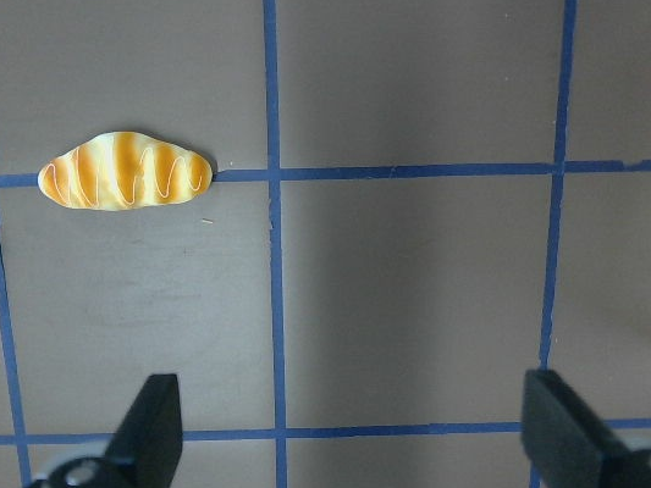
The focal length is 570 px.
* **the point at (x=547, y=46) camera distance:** 462 mm
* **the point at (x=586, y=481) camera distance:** 112 mm
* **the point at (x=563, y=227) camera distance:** 492 mm
